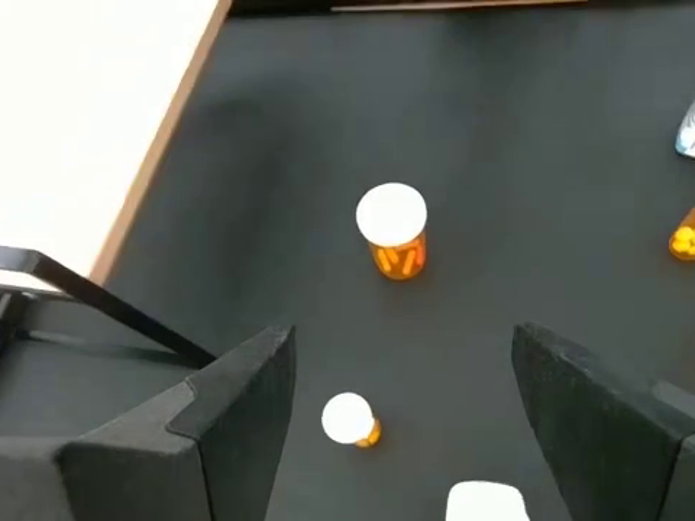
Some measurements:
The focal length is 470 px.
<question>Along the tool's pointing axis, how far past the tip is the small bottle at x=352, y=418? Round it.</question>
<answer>About 5 inches.</answer>
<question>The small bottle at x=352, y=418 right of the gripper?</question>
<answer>No.</answer>
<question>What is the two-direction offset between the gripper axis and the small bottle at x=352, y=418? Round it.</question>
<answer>1 inch to the left, 5 inches down.</answer>
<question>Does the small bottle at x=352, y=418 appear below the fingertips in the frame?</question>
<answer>Yes.</answer>
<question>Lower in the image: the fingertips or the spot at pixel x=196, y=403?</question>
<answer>The spot at pixel x=196, y=403 is lower in the image.</answer>
